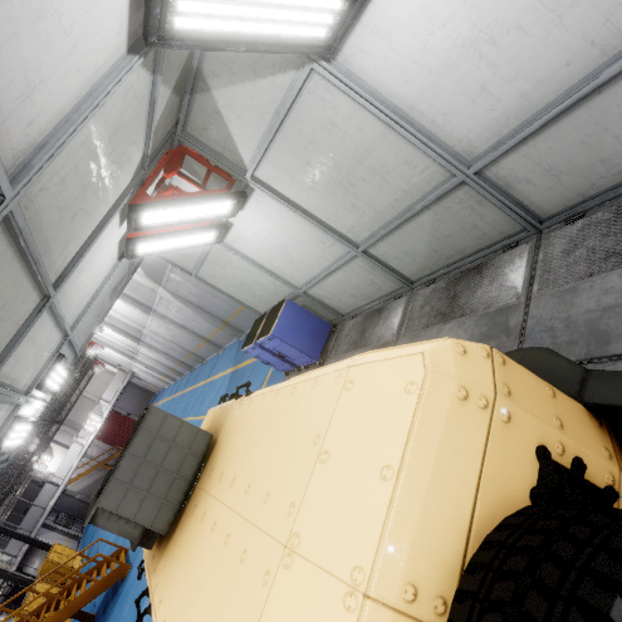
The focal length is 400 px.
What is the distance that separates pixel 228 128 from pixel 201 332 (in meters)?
15.8

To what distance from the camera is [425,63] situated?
3.46 meters

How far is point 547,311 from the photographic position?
3863 mm

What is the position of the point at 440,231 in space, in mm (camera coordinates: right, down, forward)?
(1558, -968, 5078)

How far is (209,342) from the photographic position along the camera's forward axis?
20412mm

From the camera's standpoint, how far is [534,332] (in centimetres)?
385

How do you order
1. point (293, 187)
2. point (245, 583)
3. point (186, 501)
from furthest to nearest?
point (293, 187) > point (186, 501) > point (245, 583)

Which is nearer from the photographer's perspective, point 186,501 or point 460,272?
point 186,501

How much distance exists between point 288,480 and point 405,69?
11.4 feet

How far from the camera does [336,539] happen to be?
1299 mm

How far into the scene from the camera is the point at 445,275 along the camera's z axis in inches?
222

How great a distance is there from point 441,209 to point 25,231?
4.12 m

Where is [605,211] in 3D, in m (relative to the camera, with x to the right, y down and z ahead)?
(2.65, -0.90, 3.91)

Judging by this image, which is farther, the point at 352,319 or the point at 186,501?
the point at 352,319

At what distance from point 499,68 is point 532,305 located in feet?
6.88

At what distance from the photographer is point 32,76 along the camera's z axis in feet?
6.31

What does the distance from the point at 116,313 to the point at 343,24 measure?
22.6 metres

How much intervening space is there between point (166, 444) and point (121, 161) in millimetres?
2819

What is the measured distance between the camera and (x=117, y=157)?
3710 mm

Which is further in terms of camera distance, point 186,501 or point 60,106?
point 186,501

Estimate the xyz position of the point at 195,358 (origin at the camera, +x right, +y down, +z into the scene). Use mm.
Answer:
(-7101, 2908, 23952)

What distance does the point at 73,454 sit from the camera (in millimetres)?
36102

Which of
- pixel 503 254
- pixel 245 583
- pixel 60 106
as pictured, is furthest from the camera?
pixel 503 254
